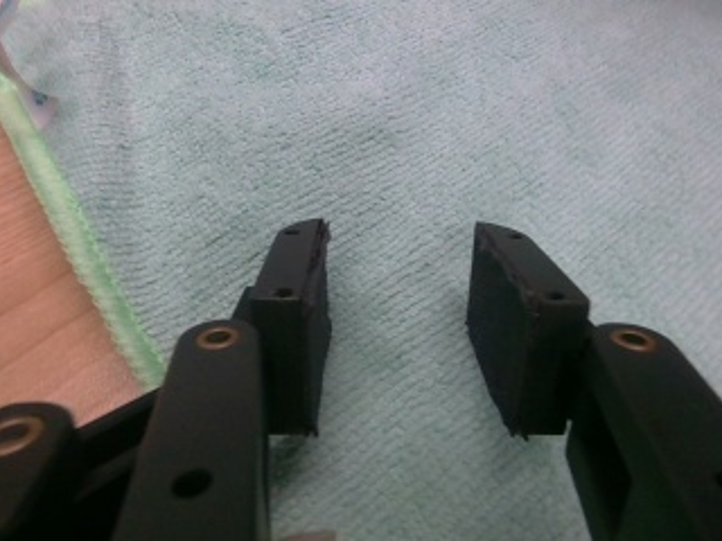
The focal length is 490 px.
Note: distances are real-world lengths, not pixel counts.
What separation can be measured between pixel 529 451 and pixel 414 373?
1.01 inches

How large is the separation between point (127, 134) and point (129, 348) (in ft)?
0.172

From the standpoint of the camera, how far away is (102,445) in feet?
0.214

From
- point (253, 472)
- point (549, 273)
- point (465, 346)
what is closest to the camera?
point (253, 472)

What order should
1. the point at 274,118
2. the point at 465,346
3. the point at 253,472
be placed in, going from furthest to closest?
the point at 274,118
the point at 465,346
the point at 253,472

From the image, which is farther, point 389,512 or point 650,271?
point 650,271

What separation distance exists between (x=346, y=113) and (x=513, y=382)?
0.273 ft

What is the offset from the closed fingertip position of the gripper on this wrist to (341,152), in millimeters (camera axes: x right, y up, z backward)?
(-16, 32, -11)

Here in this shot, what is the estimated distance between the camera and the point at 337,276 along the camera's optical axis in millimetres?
104

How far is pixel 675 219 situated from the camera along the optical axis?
0.126 meters

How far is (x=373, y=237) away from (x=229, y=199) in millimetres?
34

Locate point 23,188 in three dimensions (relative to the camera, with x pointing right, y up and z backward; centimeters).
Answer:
(-7.9, 1.9, -11.5)

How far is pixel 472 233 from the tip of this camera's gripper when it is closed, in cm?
1.9

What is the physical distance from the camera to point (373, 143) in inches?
4.94

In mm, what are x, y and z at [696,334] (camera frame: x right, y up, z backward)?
(74, -14, -107)

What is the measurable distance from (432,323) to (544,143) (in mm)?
69

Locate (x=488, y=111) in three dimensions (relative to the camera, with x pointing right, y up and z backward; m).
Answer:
(0.037, 0.046, -0.140)

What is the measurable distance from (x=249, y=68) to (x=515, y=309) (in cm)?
10.1

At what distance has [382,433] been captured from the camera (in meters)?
0.091

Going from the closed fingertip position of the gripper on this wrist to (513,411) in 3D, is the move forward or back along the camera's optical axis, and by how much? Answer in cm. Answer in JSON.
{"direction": "back", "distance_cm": 3.2}

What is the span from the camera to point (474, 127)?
0.136m

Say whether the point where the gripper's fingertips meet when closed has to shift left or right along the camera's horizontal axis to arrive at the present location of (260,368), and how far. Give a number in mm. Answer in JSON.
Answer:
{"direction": "left", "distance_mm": 25}

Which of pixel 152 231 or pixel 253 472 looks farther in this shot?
pixel 152 231

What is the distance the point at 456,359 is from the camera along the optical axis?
99 millimetres

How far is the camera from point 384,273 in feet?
0.346

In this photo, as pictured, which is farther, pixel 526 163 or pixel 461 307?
pixel 526 163

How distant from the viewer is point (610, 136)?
0.463 ft
